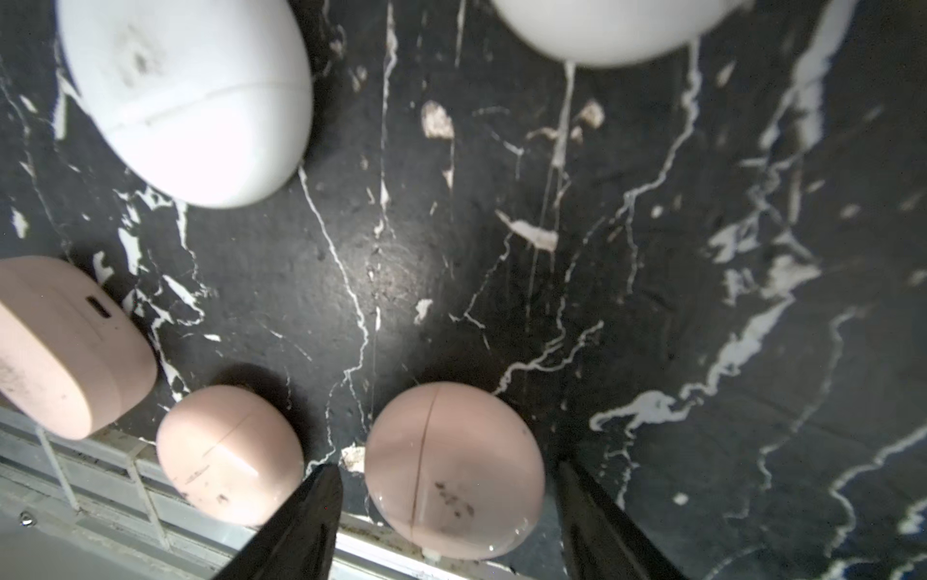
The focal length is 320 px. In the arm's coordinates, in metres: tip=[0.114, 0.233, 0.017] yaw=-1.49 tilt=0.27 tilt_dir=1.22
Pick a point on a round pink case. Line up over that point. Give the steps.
Round pink case: at (454, 470)
Where the gripper would land: (451, 478)
Offset right in the picture ≈ 0.004 m
Offset up in the picture ≈ 0.017 m
Picture right, in the arm's axes = (cos(yaw), sin(yaw)) = (cos(-1.49), sin(-1.49)) = (0.081, -0.997)
Picture up, in the arm's axes = (-sin(yaw), cos(yaw)) = (0.997, 0.081)
Move = offset right × picture right + offset up × picture up = 0.004 × (0.081, -0.997) + 0.017 × (0.997, 0.081) = (0.017, -0.003) m
New position = tip + move = (0.114, 0.233) + (0.017, -0.003) = (0.131, 0.230) m
Length of the move = √(0.017² + (-0.003)²) = 0.017 m
Lined up before moving (within 0.02 m)? 0.017 < 0.02, so yes
